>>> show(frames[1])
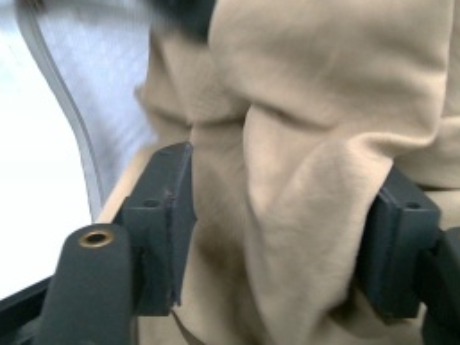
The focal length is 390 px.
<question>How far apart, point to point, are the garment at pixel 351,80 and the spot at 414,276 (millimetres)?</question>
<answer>52 mm</answer>
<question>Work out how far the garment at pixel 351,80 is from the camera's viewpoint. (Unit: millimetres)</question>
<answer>103 mm</answer>
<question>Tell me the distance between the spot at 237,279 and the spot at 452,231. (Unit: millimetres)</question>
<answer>60 mm</answer>
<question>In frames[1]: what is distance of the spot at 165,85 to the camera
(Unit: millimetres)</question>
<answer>138 mm</answer>
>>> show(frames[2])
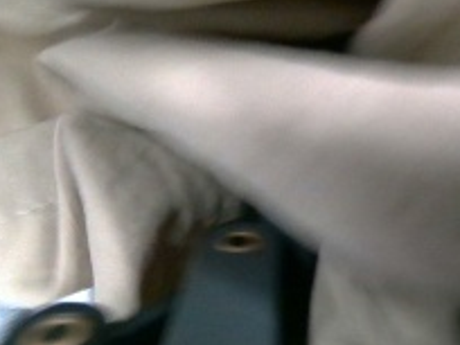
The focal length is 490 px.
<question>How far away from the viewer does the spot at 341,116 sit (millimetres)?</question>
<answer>60 mm</answer>
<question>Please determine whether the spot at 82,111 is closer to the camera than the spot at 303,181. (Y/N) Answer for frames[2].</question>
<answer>N</answer>
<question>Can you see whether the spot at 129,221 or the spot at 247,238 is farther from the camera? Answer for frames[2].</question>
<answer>the spot at 129,221</answer>
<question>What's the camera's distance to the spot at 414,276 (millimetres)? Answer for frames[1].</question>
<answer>77 mm</answer>
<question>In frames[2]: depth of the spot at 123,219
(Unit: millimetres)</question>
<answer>99 mm</answer>
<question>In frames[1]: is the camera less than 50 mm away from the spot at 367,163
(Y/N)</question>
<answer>N</answer>
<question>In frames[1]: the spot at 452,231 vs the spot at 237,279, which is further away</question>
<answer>the spot at 237,279</answer>
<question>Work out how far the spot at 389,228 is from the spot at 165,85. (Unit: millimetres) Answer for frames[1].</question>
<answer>93 mm</answer>
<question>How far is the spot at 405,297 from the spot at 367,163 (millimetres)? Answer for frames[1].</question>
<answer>28 mm</answer>
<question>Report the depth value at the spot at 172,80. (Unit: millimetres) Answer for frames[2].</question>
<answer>78 mm</answer>
